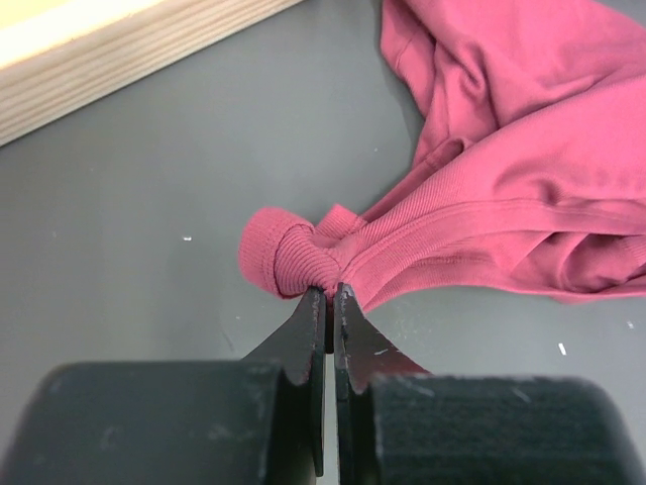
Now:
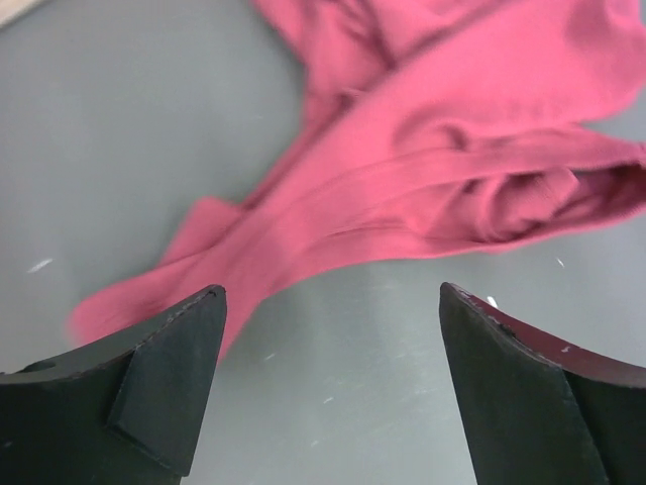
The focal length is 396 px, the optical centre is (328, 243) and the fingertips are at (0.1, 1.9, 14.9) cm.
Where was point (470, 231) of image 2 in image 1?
[548, 278]
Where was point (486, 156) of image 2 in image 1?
[571, 213]
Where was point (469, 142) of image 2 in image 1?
[559, 199]
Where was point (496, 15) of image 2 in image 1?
[595, 96]
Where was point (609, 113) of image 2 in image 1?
out of view
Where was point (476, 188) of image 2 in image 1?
[558, 241]
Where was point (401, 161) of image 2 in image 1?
[499, 204]
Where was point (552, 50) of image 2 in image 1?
[642, 131]
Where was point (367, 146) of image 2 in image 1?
[473, 185]
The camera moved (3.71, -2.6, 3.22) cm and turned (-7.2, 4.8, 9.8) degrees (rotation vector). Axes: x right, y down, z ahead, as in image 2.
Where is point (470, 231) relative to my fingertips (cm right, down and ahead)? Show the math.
Match in image 1: (548, 278)
Lens distortion: small
Without the rotation = (548, 278) rotated by (7.2, -4.8, -9.8) degrees = (505, 194)
Parallax in y = 194 - 231 = -37 px
Pixels from centre = 194 - 243 = -49 px
Depth = (focal length · move down - pixels from centre · move ahead) / parallax = (396 · (-2.6) - (-49) · 3.22) / (-37) = (-1029.6 - (-157.78)) / (-37) = -871.82 / (-37) = 23.6 cm
Right of the camera = (x - centre x) · depth / focal length = (470 - 328) · 23.6 / 396 = 8.5 cm
Down from the camera = (y - centre y) · depth / focal length = (231 - 243) · 23.6 / 396 = -0.7 cm
Offset = (right, down, depth) - fingertips = (8.5, -0.7, 23.6) - (0.1, 1.9, 14.9) = (8.4, -2.6, 8.7) cm
If I closed now, would that point be between the fingertips? no
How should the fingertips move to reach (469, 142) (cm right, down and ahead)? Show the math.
Match in image 1: (559, 199)
Lens distortion: small
Without the rotation = (559, 199) rotated by (7.2, -4.8, -9.8) degrees = (508, 115)
Parallax in x = 508 - 469 = 39 px
Pixels from centre = 508 - 328 = 180 px
Depth = (focal length · move right - pixels from centre · move ahead) / parallax = (396 · 3.71 - 180 · 3.22) / 39 = (1469.16 - 579.6) / 39 = 889.56 / 39 = 22.8 cm
Right of the camera = (x - centre x) · depth / focal length = (469 - 328) · 22.8 / 396 = 8.1 cm
Down from the camera = (y - centre y) · depth / focal length = (142 - 243) · 22.8 / 396 = -5.8 cm
Offset = (right, down, depth) - fingertips = (8.1, -5.8, 22.8) - (0.1, 1.9, 14.9) = (8.0, -7.7, 7.9) cm
If I closed now, would that point be between the fingertips? no
